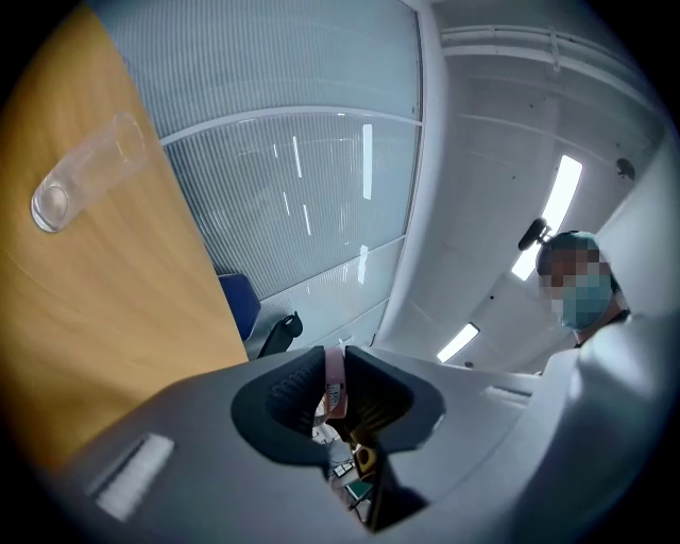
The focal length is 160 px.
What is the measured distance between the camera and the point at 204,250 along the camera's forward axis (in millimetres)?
545

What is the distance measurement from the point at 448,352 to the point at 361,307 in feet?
5.903

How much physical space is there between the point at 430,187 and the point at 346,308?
1647 mm

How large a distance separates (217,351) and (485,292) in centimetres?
277.1

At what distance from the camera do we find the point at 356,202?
1.105 m

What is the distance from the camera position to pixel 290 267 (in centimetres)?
110.4

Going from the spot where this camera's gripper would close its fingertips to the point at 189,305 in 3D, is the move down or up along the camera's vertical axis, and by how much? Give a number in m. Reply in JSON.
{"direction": "down", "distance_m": 0.033}

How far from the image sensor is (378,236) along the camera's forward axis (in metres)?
1.441

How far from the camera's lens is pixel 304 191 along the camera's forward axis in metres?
0.869

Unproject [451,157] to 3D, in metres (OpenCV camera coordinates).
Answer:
(1.296, -1.260, 1.368)

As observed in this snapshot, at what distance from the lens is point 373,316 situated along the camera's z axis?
2.420 m

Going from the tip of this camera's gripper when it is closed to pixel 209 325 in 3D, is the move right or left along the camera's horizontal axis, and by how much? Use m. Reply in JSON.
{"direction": "left", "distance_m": 0.352}

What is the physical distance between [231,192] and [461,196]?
7.782ft

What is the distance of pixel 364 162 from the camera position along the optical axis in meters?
0.956

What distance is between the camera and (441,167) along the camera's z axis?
1375 mm

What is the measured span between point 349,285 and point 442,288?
1.758 meters

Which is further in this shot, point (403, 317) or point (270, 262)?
point (403, 317)

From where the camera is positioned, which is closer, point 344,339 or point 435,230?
point 435,230

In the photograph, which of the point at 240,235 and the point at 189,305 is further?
the point at 240,235

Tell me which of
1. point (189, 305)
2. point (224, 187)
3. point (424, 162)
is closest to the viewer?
point (189, 305)

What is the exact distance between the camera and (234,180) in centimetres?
64.3

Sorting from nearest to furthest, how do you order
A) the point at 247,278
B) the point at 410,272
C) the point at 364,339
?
the point at 247,278 < the point at 410,272 < the point at 364,339

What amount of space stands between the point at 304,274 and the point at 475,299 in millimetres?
2406

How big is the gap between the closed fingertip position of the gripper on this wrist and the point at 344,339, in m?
2.450

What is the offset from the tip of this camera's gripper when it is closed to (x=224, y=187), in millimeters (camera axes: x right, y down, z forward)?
(-550, -448, 526)

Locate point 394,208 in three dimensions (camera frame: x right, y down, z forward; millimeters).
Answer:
(529, -547, 1361)

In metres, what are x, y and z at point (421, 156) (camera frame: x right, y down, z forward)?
(0.750, -0.994, 1.151)
